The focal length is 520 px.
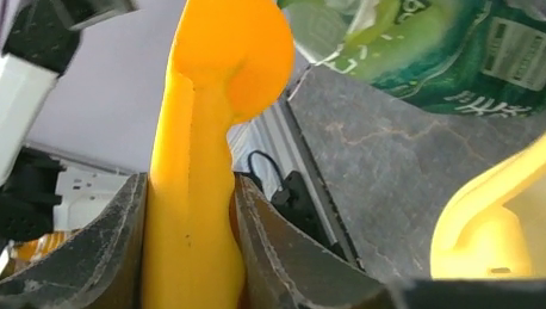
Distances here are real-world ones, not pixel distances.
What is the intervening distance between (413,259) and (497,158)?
0.133 m

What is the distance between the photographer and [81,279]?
2.96 inches

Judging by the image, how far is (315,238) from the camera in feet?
2.261

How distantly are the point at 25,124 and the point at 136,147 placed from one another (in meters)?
0.489

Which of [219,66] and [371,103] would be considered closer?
[219,66]

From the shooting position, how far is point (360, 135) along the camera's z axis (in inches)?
27.22

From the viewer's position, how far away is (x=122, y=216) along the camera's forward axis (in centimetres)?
10.7

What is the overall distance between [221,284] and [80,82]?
2.684 ft

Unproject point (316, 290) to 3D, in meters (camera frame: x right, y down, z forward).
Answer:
(0.006, 0.019, 0.073)

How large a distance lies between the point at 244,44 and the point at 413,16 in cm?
24.5

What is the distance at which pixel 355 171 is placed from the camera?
0.677 meters

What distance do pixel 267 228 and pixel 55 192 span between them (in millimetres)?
523

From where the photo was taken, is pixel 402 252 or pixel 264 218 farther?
pixel 402 252

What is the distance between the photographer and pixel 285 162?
817 mm

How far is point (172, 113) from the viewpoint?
149 millimetres

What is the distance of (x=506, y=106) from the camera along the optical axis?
47.7cm

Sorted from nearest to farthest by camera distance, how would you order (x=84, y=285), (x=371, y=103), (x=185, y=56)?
(x=84, y=285) → (x=185, y=56) → (x=371, y=103)

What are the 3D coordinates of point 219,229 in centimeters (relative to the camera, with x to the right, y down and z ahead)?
(-1.2, 1.7, 11.7)

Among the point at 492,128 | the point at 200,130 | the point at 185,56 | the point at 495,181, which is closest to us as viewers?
the point at 200,130

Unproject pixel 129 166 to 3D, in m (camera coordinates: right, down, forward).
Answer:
(-0.283, 0.024, 0.984)

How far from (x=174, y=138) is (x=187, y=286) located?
0.158ft

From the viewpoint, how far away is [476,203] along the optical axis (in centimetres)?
39.6

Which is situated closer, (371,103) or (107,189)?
(107,189)
